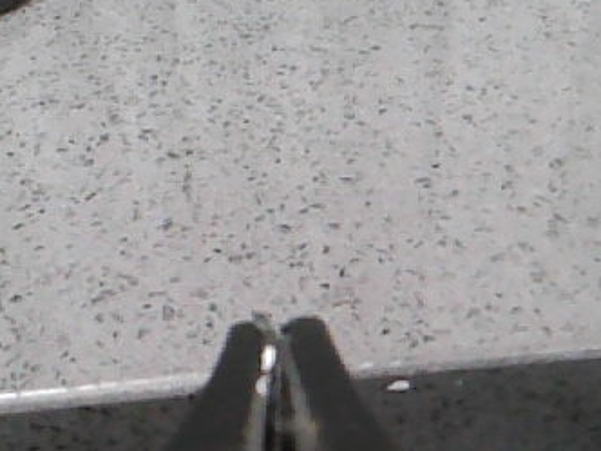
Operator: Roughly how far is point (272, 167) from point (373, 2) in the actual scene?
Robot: 85 mm.
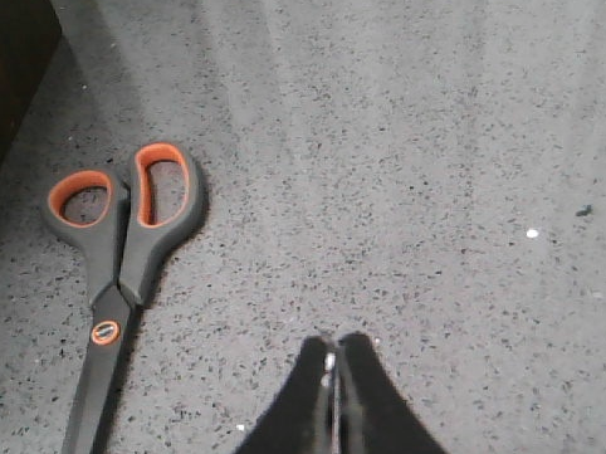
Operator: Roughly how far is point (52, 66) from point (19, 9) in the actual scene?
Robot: 45 mm.
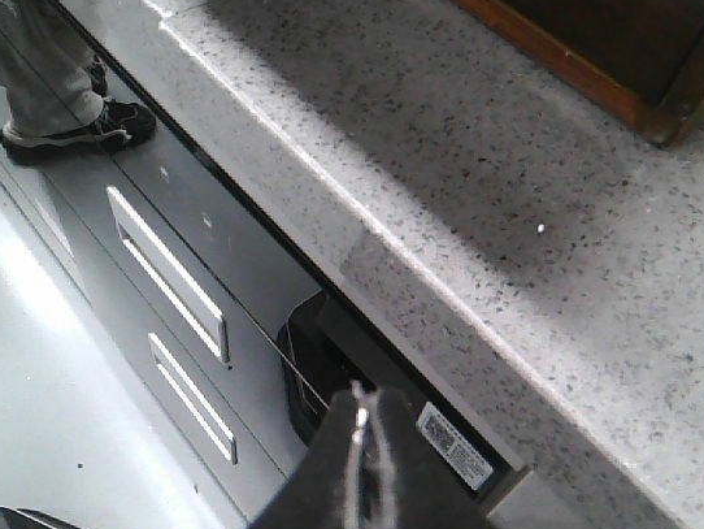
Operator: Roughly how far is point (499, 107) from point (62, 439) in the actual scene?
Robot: 1000 mm.
